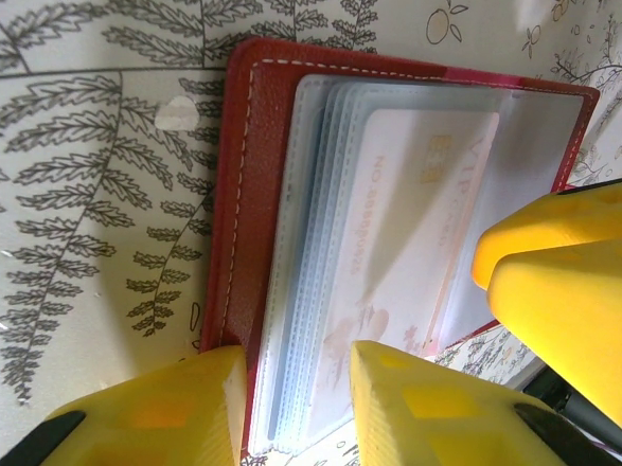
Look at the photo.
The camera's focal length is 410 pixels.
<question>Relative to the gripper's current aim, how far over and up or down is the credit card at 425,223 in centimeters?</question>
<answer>3.3cm to the right / 2.2cm up</answer>
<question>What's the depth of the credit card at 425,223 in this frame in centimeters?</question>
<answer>around 10.8cm</answer>
